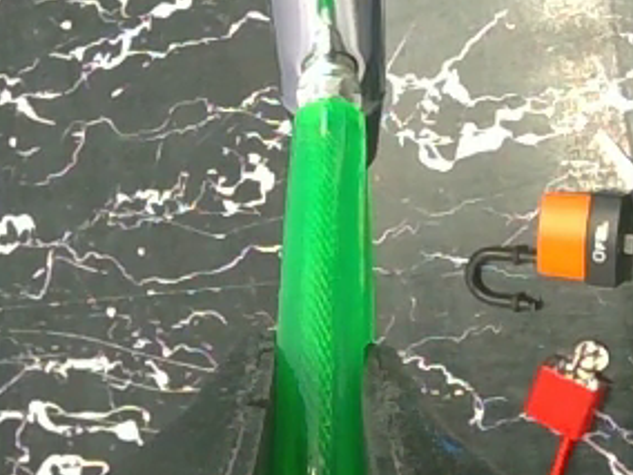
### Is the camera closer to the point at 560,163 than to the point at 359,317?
nope

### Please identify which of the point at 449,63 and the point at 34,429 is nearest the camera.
the point at 449,63

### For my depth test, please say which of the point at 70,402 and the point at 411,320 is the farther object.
the point at 70,402

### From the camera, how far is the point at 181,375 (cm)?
61.9 cm

